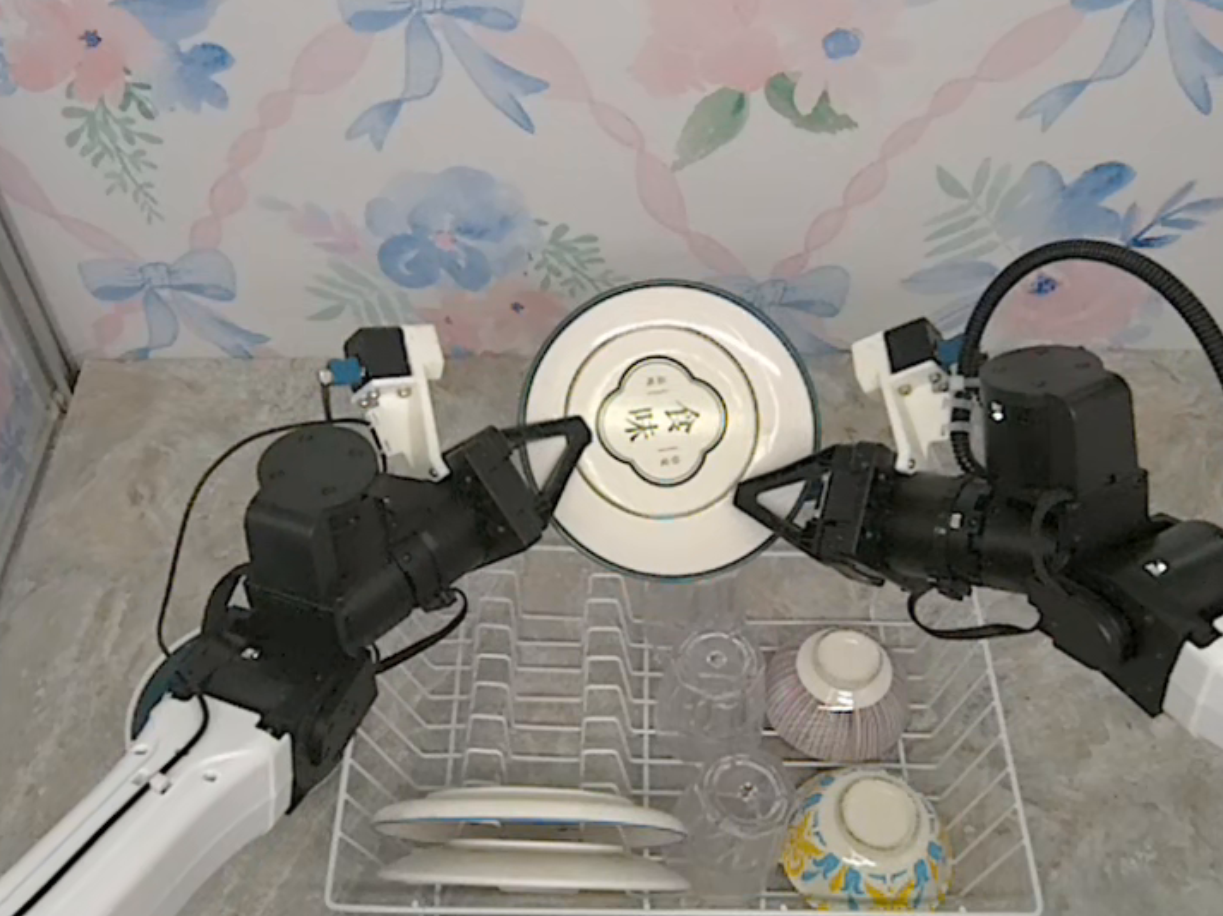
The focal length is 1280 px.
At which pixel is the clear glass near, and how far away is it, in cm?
(714, 817), 81.8 cm
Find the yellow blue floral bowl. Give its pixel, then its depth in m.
(863, 848), 0.854 m
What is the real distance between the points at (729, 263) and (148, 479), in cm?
56.0
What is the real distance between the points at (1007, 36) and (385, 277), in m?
0.567
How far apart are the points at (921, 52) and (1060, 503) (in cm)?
54.5
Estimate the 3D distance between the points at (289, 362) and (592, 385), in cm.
55.5
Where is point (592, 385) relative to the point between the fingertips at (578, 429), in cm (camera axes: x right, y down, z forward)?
0.8, -2.6, -0.3
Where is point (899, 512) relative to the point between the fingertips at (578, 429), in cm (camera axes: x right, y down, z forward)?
17.1, 4.9, -9.1
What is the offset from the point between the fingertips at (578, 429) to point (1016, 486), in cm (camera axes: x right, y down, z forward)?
21.4, 3.6, -14.9
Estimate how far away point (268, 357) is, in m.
1.240
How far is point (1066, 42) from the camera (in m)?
0.996
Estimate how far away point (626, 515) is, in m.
0.760
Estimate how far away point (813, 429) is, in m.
0.760
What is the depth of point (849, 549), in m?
0.665
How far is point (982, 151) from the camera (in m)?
1.071
